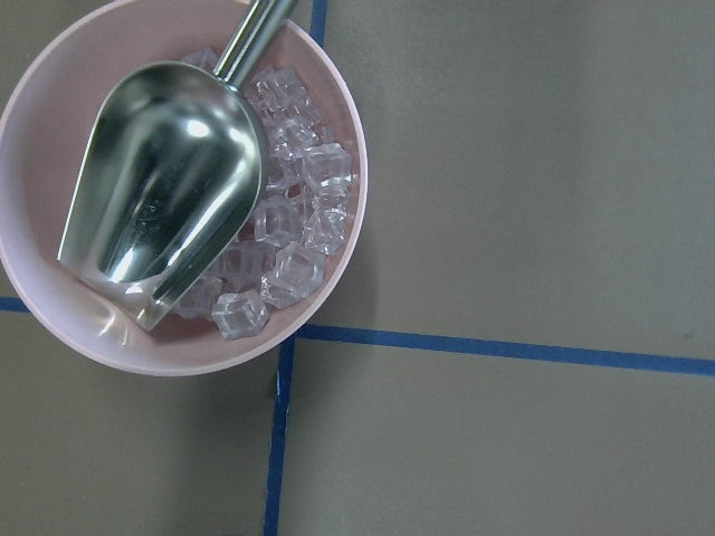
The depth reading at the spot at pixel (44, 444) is three hundred fifty-eight millimetres.
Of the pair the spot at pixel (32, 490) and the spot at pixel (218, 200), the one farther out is the spot at pixel (32, 490).
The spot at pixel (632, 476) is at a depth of three hundred twenty-nine millimetres.
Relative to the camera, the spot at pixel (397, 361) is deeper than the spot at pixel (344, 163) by fifty millimetres.
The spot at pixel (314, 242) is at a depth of three hundred one millimetres.
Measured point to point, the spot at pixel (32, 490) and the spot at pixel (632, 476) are four hundred three millimetres apart.
